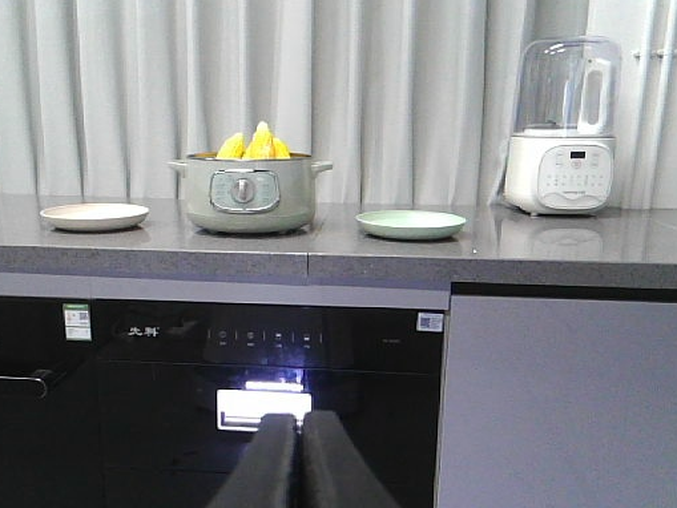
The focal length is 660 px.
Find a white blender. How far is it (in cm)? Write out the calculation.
Position in the image: (559, 130)
Endpoints: (554, 214), (565, 39)
Size in pixels = √((565 − 554)² + (214 − 39)²) = 175 px
Actual size ≈ 35.9 cm
Distance from the camera = focal length × actual size ÷ size in pixels = 660 × 35.9 ÷ 175 = 135.4 cm
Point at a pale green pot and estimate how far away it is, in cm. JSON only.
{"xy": [245, 193], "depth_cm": 117.4}
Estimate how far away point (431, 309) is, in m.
1.037
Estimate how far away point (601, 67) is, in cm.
135.0
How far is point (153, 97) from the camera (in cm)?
161.1
